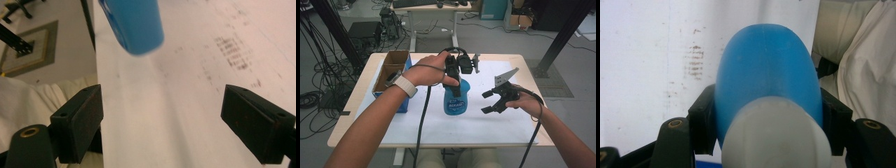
<question>Need to know the nearer one: the white cap near (776,136) or pixel (858,110).</question>
<answer>the white cap near (776,136)</answer>
<question>1 m: is pixel (825,45) farther than that from the camera? True or false?</question>
<answer>false</answer>
<question>Estimate the distance from the camera to pixel (664,153). Report lengths in m.</question>
<answer>0.053 m</answer>
<question>Distance from the white cap near (776,136) to pixel (650,29)? Report lengths in m.</question>
<answer>0.359 m</answer>
<question>Who is nearer to the camera, pixel (712,130) or pixel (823,17)?</question>
<answer>pixel (712,130)</answer>
<question>For this image, determine the depth of pixel (650,29). Report lengths in m.</question>
<answer>0.312 m</answer>
